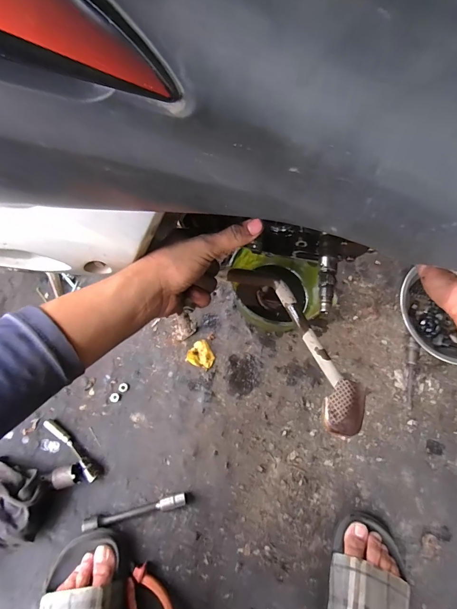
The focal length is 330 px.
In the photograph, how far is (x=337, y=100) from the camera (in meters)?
0.15

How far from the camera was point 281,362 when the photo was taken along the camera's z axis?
0.61 m

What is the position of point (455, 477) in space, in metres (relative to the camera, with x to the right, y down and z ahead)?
(0.384, 0.293, 0.554)

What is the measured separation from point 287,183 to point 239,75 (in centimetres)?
6.0

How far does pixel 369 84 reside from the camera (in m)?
0.14

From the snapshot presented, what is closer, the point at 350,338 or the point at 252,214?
the point at 252,214

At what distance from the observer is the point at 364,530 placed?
1.653 feet

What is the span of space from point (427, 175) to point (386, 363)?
1.697 feet

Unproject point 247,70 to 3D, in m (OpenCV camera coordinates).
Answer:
(0.008, -0.097, 0.136)

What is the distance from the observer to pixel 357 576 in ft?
1.51

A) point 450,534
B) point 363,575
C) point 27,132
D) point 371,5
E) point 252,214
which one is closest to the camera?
point 371,5

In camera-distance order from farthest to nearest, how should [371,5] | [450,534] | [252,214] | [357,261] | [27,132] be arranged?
[357,261] → [450,534] → [252,214] → [27,132] → [371,5]

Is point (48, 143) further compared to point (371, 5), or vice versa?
point (48, 143)

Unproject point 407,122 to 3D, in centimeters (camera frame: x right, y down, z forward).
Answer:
(8.3, -8.5, 15.3)

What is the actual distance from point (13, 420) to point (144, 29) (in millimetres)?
257

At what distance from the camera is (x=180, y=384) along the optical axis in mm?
592

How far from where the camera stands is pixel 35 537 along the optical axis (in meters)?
0.50

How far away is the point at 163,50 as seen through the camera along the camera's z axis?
0.13 metres

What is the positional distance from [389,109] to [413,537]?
2.097ft

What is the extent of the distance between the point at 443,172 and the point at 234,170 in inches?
4.30

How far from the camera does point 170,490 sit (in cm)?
53.9

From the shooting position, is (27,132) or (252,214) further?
(252,214)

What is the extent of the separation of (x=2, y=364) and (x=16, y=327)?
0.03 metres
